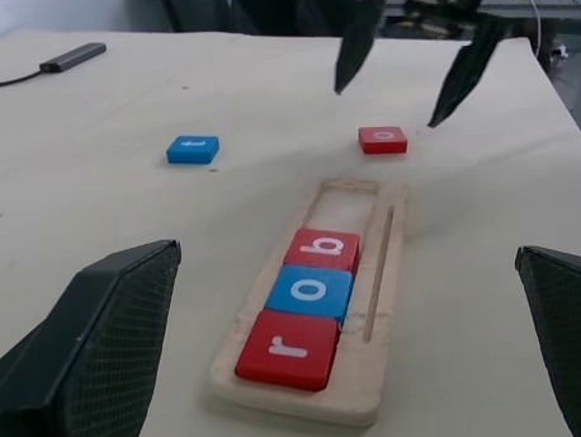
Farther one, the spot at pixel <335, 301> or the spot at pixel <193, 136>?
the spot at pixel <193, 136>
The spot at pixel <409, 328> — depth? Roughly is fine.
about 223 millimeters
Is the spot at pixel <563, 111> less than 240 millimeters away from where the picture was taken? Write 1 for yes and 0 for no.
0
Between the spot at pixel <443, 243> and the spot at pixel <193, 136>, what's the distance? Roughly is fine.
about 223 millimeters
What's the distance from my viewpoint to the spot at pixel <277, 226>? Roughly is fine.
about 302 millimeters
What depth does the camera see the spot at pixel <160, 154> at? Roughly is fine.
about 404 millimeters
